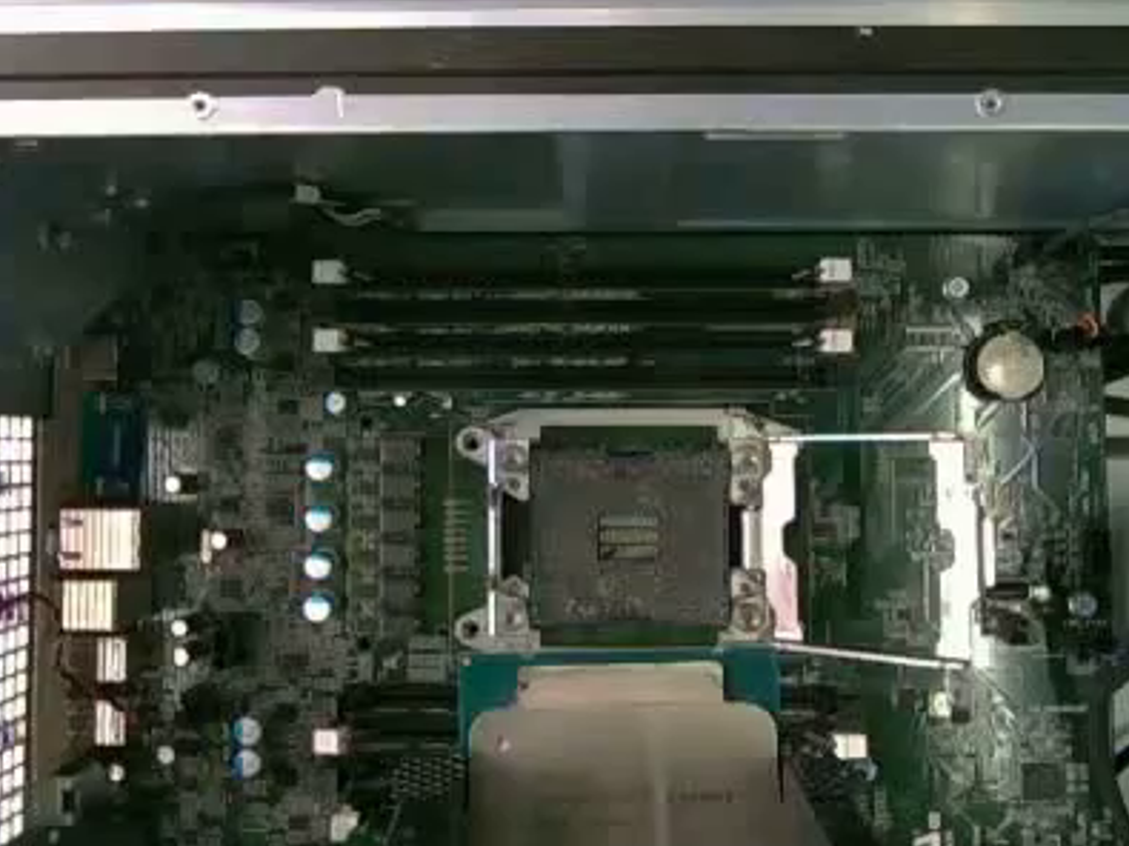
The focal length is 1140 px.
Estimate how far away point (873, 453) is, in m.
0.340
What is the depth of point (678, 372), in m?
0.340
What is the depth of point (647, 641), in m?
0.333
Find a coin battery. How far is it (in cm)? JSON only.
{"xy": [1007, 364], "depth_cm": 33.5}
